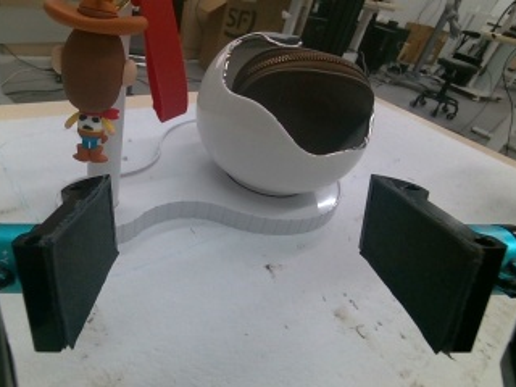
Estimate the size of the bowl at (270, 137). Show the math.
Actual size ≈ 12.6 cm
Edge pixels: (203, 77), (360, 156)
Apparent size = √((360 - 203)² + (156 - 77)²) = 176 px
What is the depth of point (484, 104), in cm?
314.8
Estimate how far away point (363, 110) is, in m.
0.254
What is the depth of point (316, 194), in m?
0.300
